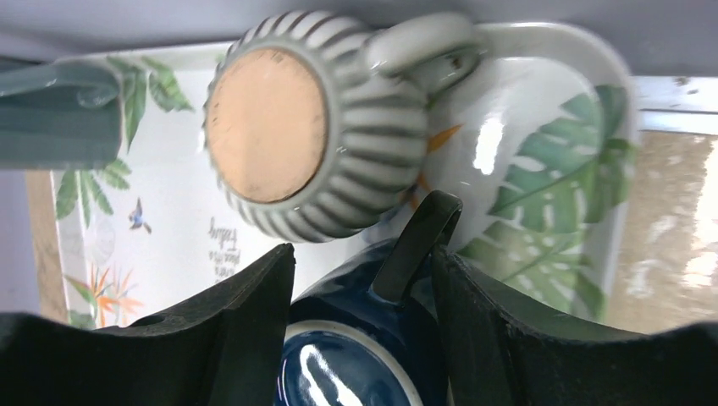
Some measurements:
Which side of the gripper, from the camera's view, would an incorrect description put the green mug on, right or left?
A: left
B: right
B
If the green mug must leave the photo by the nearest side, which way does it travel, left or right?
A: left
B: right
A
